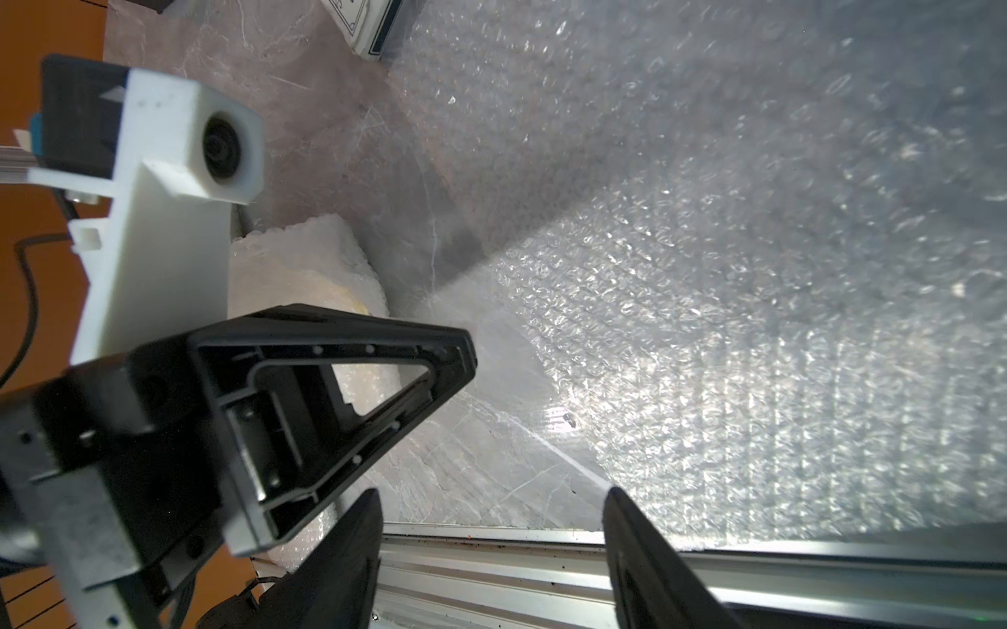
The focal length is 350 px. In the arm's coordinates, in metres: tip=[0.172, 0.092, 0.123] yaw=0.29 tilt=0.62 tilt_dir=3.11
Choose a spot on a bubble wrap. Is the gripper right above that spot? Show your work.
Bubble wrap: at (725, 177)
Where the gripper would land: (617, 360)
Gap right in the image: about 0.035 m
Gap up in the image: about 0.083 m
Image right, in the arm's axes = (cos(yaw), sin(yaw)) = (cos(0.29), sin(0.29)) = (0.958, 0.286)
Image up, in the arm's axes = (-sin(yaw), cos(yaw)) = (-0.286, 0.958)
Move = gap right * image right + gap up * image up = 0.035 * (0.958, 0.286) + 0.083 * (-0.286, 0.958) = (0.010, 0.090) m
Goal = tip + move = (0.172, 0.092) + (0.010, 0.090) = (0.182, 0.182) m
Distance to move = sqrt(0.010^2 + 0.090^2) = 0.091 m
Lined up (within 0.02 m)? 0.091 >= 0.02, so no
